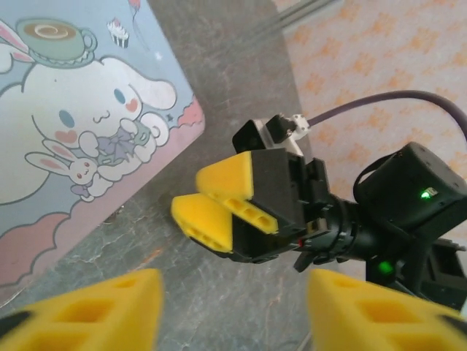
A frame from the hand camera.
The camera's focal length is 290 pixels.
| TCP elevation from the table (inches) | 5.4 |
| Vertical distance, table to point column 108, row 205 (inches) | 2.9 |
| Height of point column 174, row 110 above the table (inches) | 2.9 |
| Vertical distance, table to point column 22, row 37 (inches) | 2.9 |
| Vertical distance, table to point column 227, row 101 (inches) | 0.0 |
